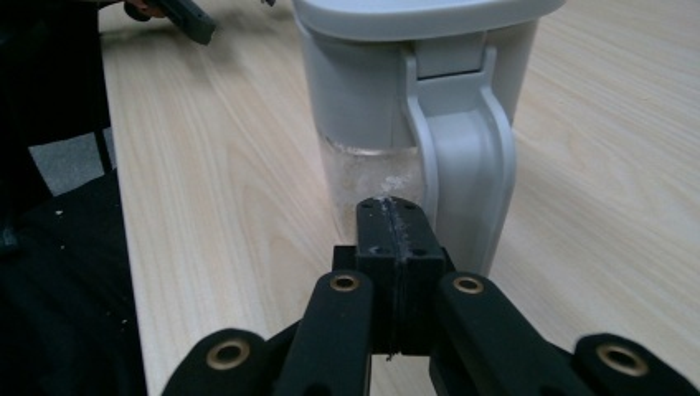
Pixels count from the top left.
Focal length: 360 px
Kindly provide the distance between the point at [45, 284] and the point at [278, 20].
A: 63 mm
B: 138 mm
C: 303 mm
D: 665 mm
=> C: 303 mm
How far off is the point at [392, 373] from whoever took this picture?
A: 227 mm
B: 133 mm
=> B: 133 mm
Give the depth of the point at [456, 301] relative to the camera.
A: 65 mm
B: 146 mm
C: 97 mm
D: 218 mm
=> A: 65 mm
